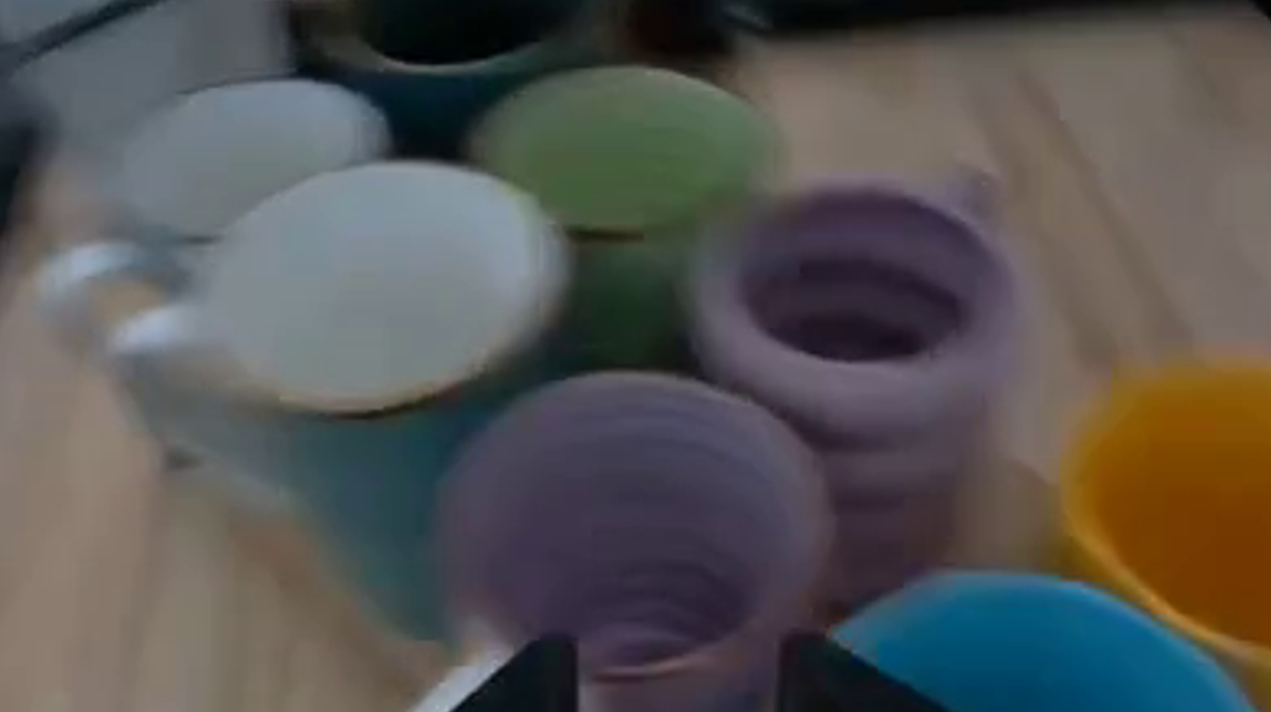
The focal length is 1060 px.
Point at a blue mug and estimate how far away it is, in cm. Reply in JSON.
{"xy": [1064, 674], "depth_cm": 23.1}
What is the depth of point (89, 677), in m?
0.38
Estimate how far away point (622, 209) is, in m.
0.35
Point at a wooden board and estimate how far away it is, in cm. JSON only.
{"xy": [105, 690], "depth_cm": 37.5}
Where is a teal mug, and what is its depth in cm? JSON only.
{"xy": [342, 339], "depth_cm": 25.1}
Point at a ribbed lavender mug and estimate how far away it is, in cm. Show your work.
Position in the image: (856, 297)
Edge pixels: (803, 193), (960, 492)
Size in pixels = √((960 − 803)² + (492 − 193)²) = 338 px
Physical size ≈ 9.3 cm
Distance = focal length × physical size ÷ size in pixels = 1060 × 9.3 ÷ 338 = 29.2 cm
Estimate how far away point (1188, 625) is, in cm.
21.4
